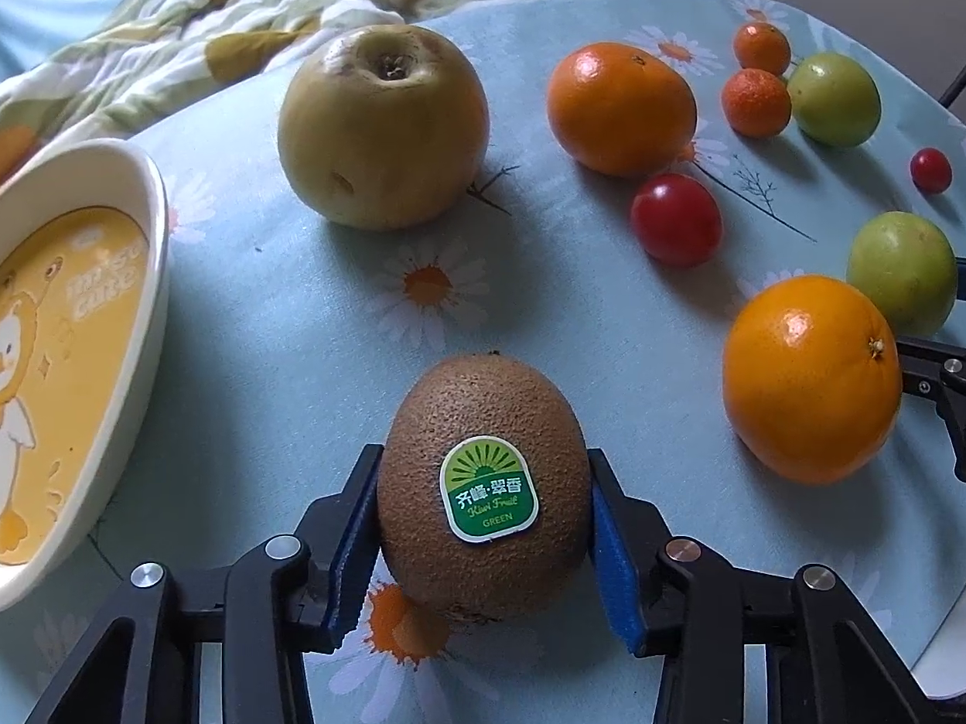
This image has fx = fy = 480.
* **the green sticker distance to camera:** 8.7 cm
* **the green sticker est. width:** 1.7 cm
